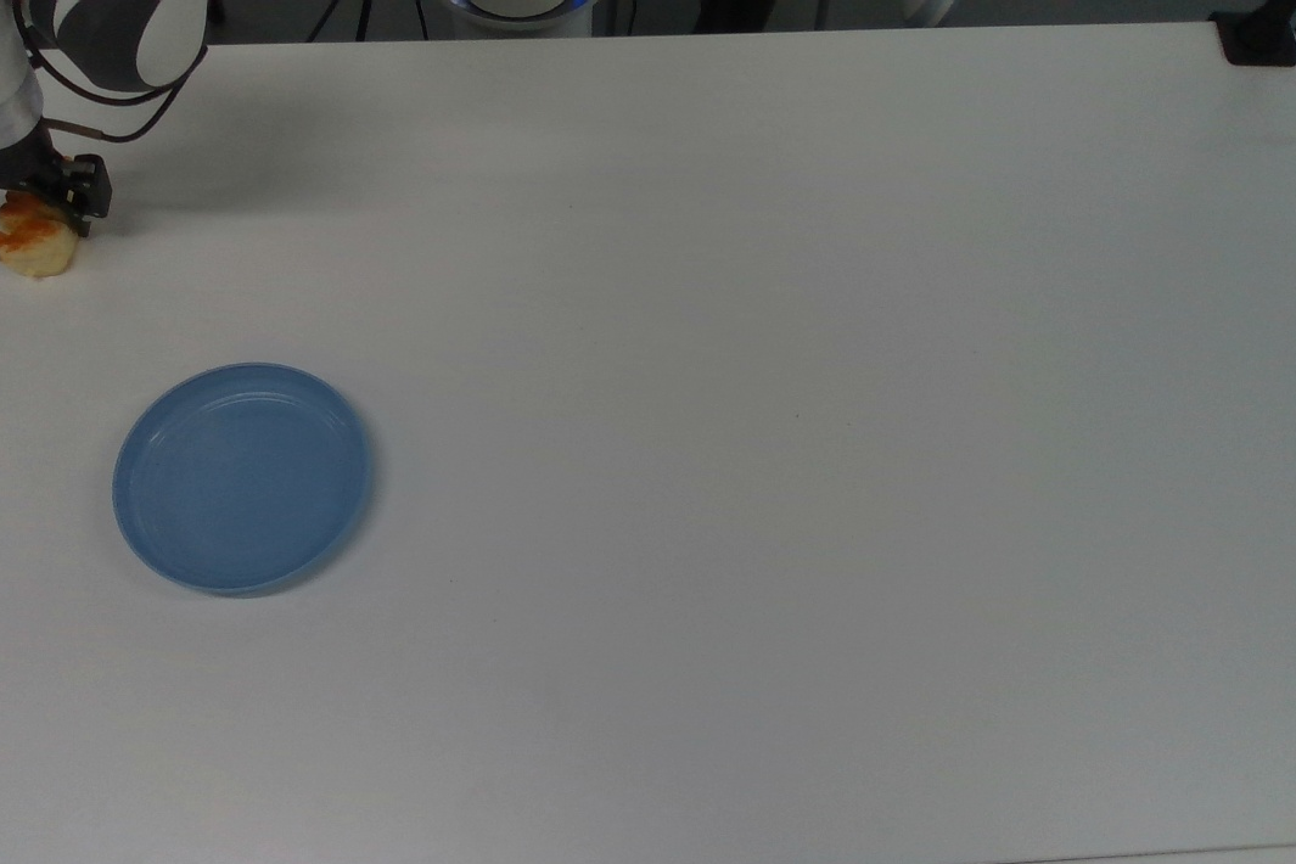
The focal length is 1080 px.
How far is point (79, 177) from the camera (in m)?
0.896
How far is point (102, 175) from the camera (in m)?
0.914
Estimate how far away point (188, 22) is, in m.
0.736
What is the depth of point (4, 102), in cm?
76.5
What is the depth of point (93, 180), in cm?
89.1
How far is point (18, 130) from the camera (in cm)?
79.8
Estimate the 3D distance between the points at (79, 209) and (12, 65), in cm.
19.2
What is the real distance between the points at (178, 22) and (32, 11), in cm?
9.7
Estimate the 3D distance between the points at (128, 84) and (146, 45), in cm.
3.7
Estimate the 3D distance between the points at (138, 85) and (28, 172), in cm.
17.0
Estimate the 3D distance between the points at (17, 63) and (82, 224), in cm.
21.6
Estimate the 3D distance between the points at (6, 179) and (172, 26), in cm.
22.5
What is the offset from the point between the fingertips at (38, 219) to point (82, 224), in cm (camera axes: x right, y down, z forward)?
4.6, 0.7, -1.4
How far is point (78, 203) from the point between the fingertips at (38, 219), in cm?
6.6
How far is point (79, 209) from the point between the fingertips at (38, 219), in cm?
6.9
